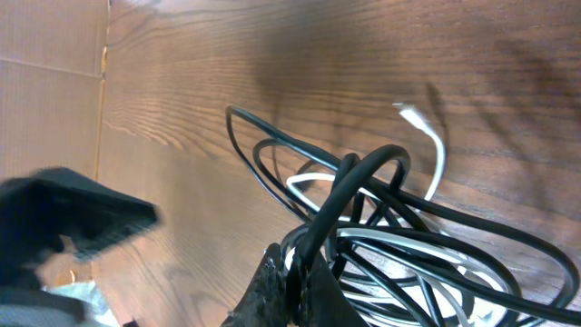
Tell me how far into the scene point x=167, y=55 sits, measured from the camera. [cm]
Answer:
51.7cm
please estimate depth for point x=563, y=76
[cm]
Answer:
16.1cm
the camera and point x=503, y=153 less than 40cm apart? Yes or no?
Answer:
Yes
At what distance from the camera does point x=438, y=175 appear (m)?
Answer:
0.204m
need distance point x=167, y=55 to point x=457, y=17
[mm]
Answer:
466mm
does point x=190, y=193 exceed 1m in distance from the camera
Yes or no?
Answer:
No
